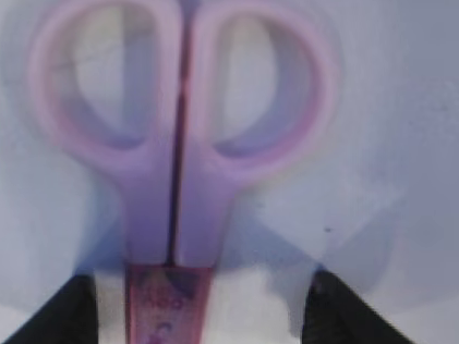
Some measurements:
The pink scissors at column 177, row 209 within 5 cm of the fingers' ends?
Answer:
Yes
